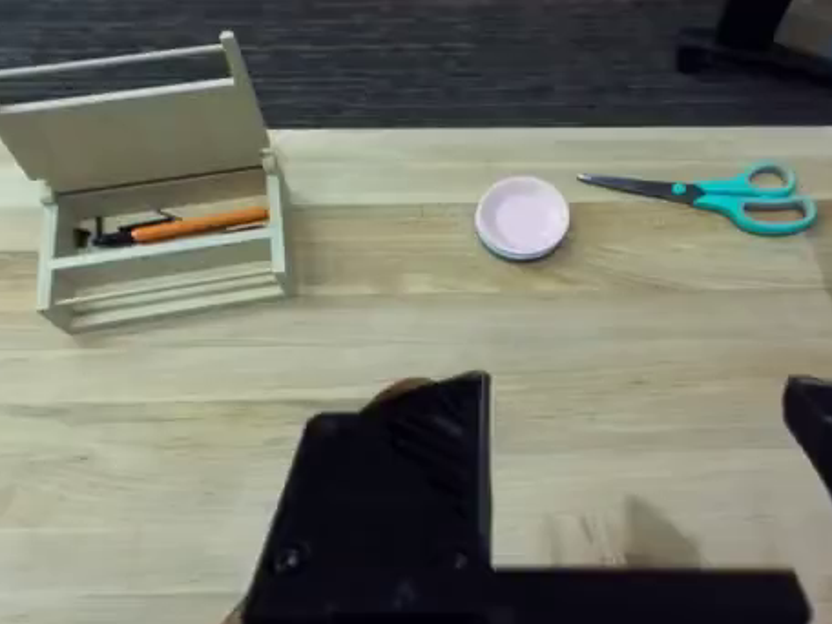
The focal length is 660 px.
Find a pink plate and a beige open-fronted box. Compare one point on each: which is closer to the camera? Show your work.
Pink plate: at (522, 210), depth ≈ 58.6 cm
Beige open-fronted box: at (134, 152), depth ≈ 52.6 cm
Comparison: 52.6 < 58.6
Closer: beige open-fronted box
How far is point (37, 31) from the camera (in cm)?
191.7
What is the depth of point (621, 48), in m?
1.918
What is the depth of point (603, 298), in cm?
55.7
